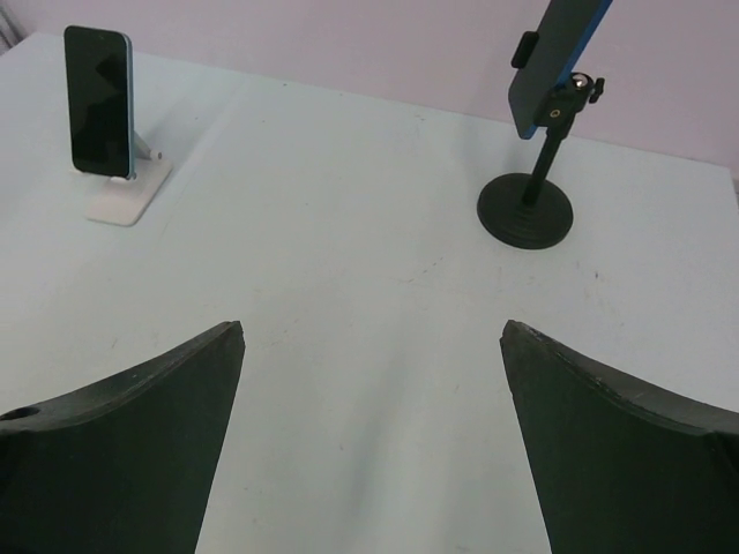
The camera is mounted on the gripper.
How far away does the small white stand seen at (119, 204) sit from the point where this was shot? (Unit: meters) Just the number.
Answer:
0.531
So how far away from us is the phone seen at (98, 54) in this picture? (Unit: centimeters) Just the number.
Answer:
44.9
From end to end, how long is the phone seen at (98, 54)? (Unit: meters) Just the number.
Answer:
0.142
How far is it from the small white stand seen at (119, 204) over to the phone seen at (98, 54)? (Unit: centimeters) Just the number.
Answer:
16.2
